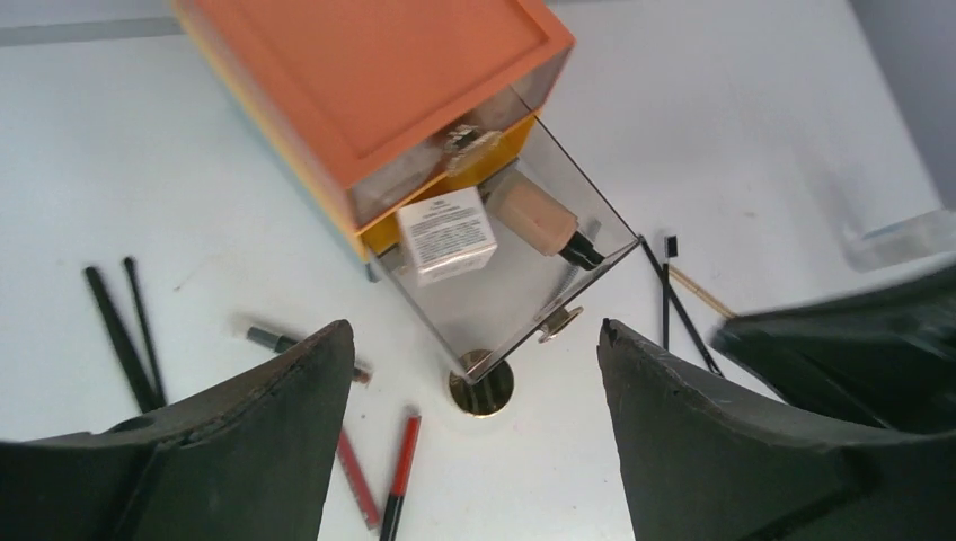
The gripper backs away from the small white box near 449,245 by moving to the right.
To line up with the gripper, the beige foundation bottle must be moved to the left in this image.
